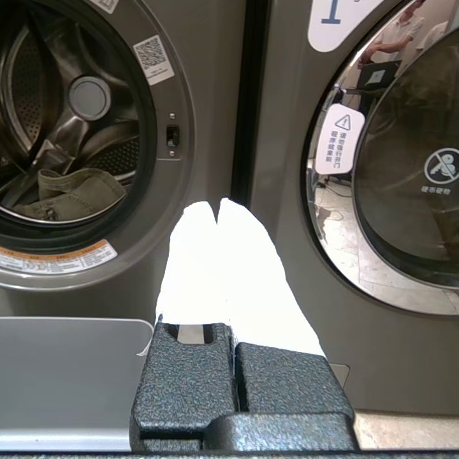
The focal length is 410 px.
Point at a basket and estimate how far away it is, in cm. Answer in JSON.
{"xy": [27, 363], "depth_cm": 74.9}
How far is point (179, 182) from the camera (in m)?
0.715
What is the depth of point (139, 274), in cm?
77.1
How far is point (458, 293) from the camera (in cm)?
70.1
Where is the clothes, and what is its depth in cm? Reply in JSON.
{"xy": [72, 194], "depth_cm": 86.9}
